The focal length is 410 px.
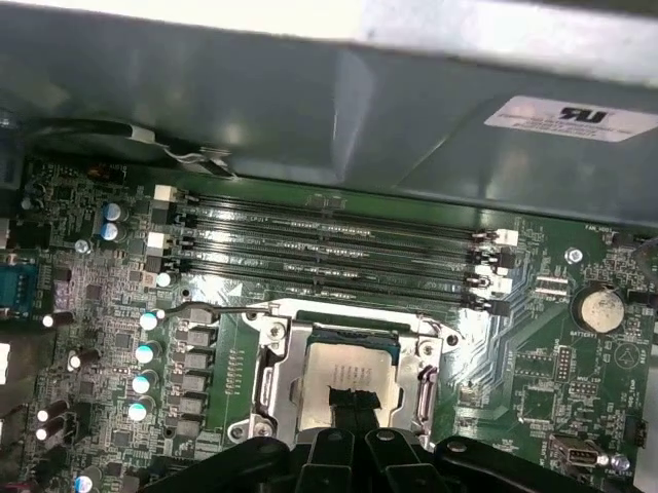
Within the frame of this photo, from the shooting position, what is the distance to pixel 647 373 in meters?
0.20

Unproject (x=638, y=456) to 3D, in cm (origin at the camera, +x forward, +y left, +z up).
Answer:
(19.5, -15.0, -9.9)

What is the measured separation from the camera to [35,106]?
12.4cm

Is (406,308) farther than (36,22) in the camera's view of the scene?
Yes

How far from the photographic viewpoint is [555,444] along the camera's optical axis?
193 millimetres

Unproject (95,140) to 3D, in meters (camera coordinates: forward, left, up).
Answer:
(0.155, 0.089, 0.043)

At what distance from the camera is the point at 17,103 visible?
123mm

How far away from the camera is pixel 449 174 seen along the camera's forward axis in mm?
144

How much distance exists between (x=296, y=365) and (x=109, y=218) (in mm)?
108

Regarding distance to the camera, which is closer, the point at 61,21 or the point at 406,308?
the point at 61,21

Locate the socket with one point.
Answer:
(276, 375)

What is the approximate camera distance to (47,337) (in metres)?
0.19

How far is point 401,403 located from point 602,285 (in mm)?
109

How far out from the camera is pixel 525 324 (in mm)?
194

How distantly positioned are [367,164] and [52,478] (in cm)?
19.8

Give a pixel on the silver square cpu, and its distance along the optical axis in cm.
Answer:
(355, 364), 18.4 cm

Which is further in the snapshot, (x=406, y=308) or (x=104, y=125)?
(x=406, y=308)

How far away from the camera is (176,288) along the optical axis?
19.2 centimetres

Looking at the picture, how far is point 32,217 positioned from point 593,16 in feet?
0.72
